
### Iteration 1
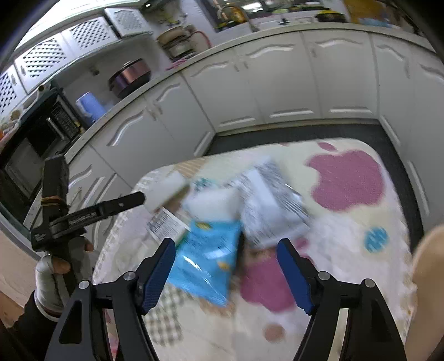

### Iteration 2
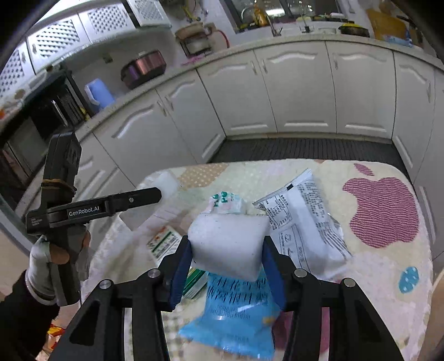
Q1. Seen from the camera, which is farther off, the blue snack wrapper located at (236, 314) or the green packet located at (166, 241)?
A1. the green packet

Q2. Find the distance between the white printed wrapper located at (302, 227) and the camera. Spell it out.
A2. fifteen centimetres

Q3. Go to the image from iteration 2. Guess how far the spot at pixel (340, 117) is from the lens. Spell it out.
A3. eighty-six centimetres

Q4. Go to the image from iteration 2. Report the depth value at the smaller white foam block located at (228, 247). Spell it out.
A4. ten centimetres

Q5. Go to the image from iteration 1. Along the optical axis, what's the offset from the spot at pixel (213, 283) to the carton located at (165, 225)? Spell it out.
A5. ten centimetres

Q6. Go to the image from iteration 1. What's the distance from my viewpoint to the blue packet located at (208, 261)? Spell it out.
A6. seventeen centimetres

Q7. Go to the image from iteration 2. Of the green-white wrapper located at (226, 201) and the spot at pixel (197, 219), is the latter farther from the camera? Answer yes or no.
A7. no

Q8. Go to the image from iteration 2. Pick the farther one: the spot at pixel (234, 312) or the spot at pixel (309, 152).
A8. the spot at pixel (309, 152)

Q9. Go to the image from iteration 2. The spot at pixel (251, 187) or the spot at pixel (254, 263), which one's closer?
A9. the spot at pixel (254, 263)

